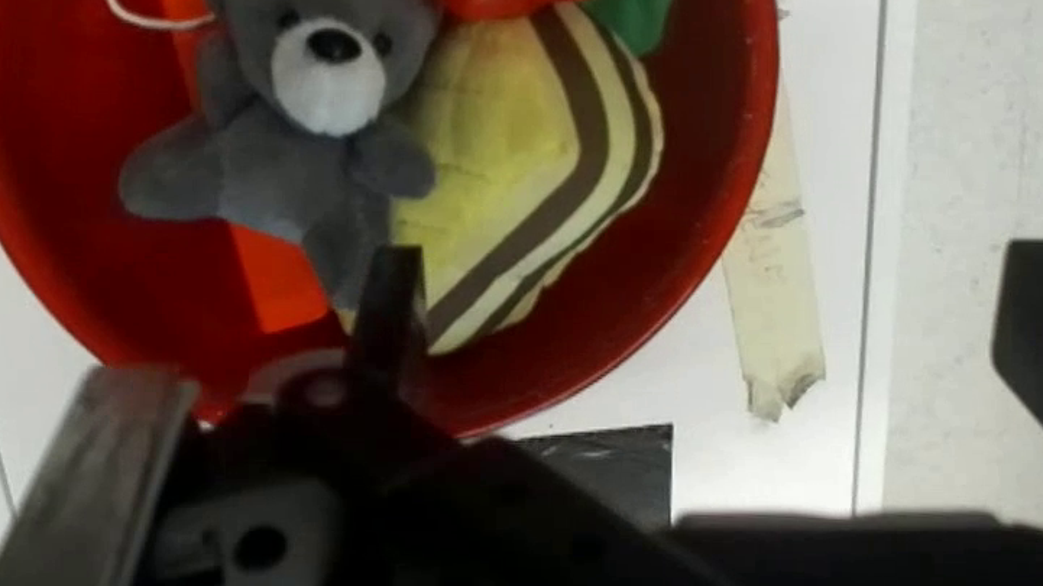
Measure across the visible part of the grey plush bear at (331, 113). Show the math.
True size ≈ 4.4 cm
Edge pixels: (199, 59), (425, 152)
Size in pixels = √((425 - 199)² + (152 - 59)²) = 244 px
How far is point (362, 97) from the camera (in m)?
0.173
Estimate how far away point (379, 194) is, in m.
0.193
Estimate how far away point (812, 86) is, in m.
0.270
